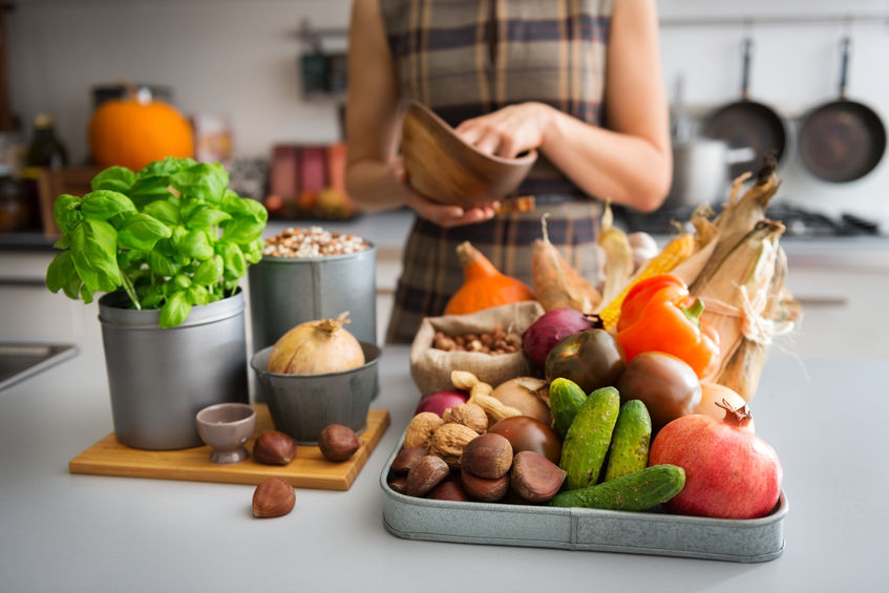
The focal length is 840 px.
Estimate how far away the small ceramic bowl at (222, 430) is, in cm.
72.5
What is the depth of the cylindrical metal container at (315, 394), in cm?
78.7
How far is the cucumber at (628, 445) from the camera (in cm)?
66.1
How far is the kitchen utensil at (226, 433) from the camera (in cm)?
72.5
